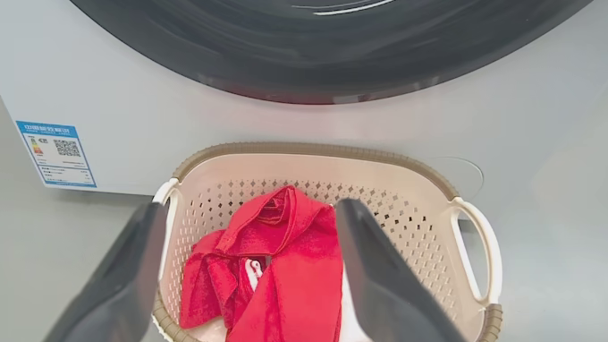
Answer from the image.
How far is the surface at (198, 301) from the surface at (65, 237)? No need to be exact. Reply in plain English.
The 3D distance between the surface at (198, 301) and the surface at (65, 237) comes to 19 cm.
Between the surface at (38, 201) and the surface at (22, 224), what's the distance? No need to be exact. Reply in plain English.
The distance of the surface at (38, 201) from the surface at (22, 224) is about 3 cm.
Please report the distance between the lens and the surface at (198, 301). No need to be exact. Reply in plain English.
From the lens, the surface at (198, 301) is about 39 cm away.
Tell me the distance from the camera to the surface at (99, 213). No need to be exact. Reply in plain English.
In this image, the depth of the surface at (99, 213) is roughly 49 cm.
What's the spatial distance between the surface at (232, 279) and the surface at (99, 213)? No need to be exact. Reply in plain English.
The direct distance between the surface at (232, 279) and the surface at (99, 213) works out to 21 cm.
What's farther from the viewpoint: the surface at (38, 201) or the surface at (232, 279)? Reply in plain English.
From the camera's viewpoint, the farther of the surface at (38, 201) and the surface at (232, 279) is the surface at (38, 201).
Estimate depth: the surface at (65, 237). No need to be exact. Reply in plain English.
The surface at (65, 237) lies at roughly 46 cm from the camera.
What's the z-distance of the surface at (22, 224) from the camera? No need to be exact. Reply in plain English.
The scene depth at the surface at (22, 224) is 46 cm.
